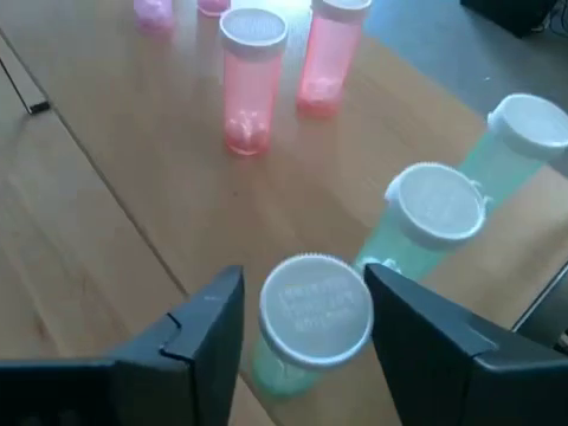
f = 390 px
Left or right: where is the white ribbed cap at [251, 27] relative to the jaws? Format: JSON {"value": "left"}
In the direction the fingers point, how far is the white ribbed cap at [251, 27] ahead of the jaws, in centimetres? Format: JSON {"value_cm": 6.4}
